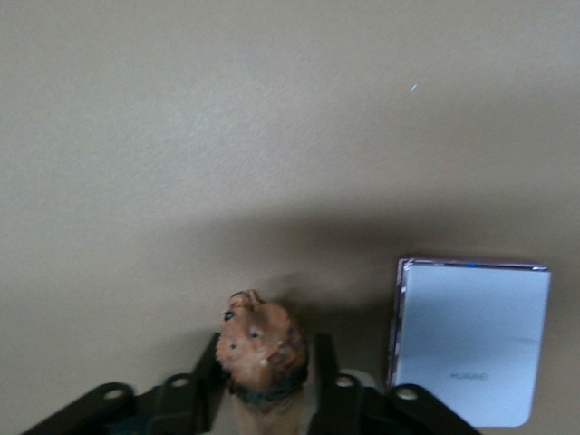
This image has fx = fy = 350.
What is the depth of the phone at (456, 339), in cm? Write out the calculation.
Real size ≈ 7.5 cm
Opposite edges: (390, 331), (539, 349)
Size in the image = sqrt((539 - 390)^2 + (349 - 331)^2) = 150 px
Distance = focal length * real size / size in the image = 350 * 7.5 / 150 = 17.5 cm
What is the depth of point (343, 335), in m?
0.186
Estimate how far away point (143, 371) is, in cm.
18.7
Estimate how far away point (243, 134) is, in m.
0.174
